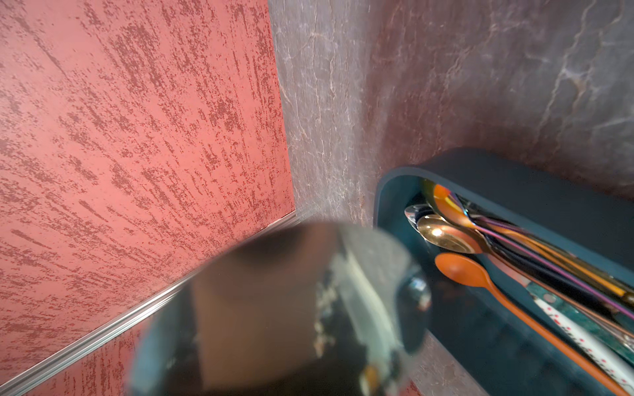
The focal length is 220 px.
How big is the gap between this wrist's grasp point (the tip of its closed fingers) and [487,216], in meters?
0.131

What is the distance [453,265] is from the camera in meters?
0.215

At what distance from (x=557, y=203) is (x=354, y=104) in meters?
0.201

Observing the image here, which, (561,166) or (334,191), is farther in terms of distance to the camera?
(334,191)

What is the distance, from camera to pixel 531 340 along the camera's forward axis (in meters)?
0.190

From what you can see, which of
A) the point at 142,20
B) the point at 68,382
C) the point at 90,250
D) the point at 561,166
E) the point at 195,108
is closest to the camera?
the point at 561,166

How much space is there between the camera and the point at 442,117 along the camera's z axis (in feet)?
0.596

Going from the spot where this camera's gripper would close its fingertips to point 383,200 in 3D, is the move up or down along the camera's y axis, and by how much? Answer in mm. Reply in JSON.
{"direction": "up", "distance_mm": 46}

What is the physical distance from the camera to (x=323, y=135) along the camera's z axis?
361 millimetres

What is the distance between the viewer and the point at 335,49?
25.2cm

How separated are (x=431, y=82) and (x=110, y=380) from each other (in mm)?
867

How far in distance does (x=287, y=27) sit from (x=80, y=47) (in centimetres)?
25.2

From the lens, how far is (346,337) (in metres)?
0.084

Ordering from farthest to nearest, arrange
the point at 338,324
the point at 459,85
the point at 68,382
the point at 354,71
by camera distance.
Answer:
1. the point at 68,382
2. the point at 354,71
3. the point at 459,85
4. the point at 338,324

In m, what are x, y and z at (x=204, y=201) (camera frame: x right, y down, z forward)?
(-0.256, 0.017, 0.528)

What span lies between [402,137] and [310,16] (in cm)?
17.5

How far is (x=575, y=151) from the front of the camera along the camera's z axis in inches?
4.93

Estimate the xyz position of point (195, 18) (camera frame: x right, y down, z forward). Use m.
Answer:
(-0.162, -0.225, 0.307)

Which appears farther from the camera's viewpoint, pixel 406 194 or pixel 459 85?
pixel 406 194

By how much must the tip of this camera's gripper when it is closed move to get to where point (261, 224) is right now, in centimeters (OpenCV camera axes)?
(-17.0, 4.4, 63.3)

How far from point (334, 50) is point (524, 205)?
0.229 meters

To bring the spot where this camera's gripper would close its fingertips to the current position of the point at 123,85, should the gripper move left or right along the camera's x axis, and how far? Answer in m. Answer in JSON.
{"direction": "left", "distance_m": 0.263}

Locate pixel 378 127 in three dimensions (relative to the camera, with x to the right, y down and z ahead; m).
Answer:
(0.073, -0.069, 0.248)

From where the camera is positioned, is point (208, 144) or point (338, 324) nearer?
point (338, 324)

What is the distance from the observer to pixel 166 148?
396mm

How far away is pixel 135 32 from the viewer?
0.925 ft

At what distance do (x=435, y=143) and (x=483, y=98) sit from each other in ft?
0.163
